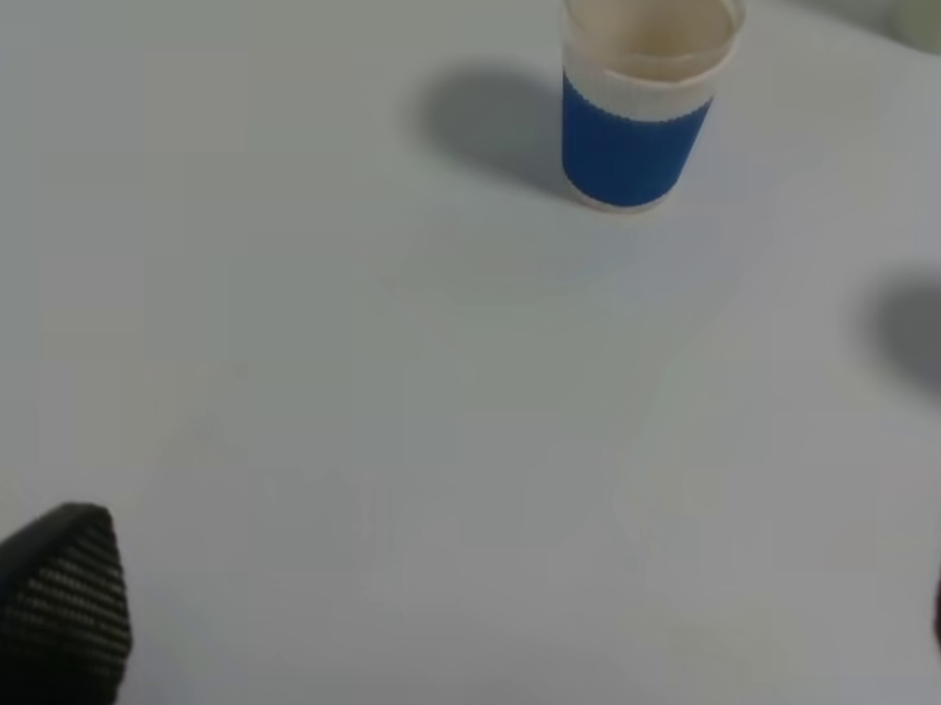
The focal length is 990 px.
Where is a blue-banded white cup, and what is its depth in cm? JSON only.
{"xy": [652, 17], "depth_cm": 37.6}
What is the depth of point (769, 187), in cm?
43.6
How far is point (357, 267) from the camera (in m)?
0.404
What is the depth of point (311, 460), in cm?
35.0
